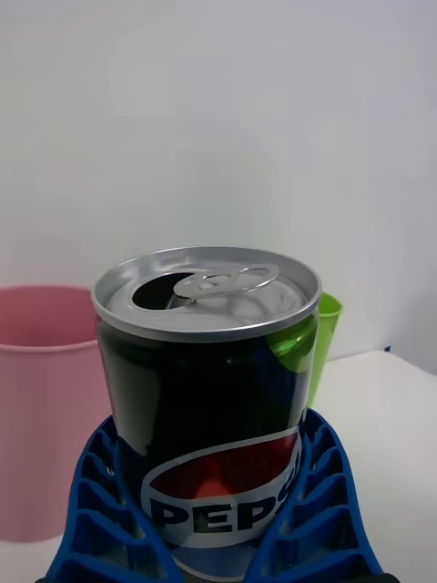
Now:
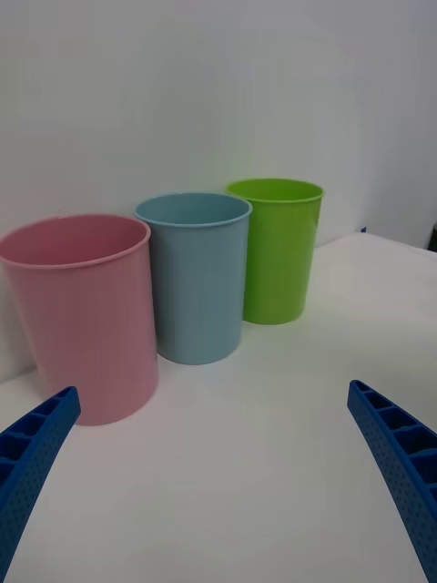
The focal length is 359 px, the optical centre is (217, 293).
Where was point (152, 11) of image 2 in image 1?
[191, 109]
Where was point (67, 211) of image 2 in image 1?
[60, 280]
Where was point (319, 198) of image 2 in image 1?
[336, 314]
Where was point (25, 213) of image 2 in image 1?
[13, 275]
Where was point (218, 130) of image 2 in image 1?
[241, 226]
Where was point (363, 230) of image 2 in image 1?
[387, 349]
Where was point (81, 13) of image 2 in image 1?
[120, 101]
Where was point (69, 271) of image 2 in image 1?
[16, 354]
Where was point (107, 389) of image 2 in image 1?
[36, 500]
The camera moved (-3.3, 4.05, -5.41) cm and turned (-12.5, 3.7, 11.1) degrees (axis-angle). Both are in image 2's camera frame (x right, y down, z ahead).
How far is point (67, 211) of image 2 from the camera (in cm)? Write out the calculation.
In image 1: (60, 280)
Lens distortion: small
Without the rotation = (60, 280) rotated by (12.5, -3.7, -11.1) degrees = (20, 234)
Parallax in x = 20 - 67 = -47 px
Pixels from centre = 20 - 217 = -197 px
Depth = (focal length × move right - pixels from centre × move ahead) / parallax = (359 × (-3.3) - (-197) × (-5.41)) / (-47) = (-1184.7 - 1065.77) / (-47) = -2250.47 / (-47) = 47.9 cm
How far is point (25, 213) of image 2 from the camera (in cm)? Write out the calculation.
In image 1: (13, 275)
Lens distortion: small
Without the rotation = (13, 275) rotated by (12.5, -3.7, -11.1) degrees = (-32, 238)
Parallax in x = -32 - 25 = -57 px
Pixels from centre = -32 - 217 = -249 px
Depth = (focal length × move right - pixels from centre × move ahead) / parallax = (359 × (-3.3) - (-249) × (-5.41)) / (-57) = (-1184.7 - 1347.09) / (-57) = -2531.79 / (-57) = 44.4 cm
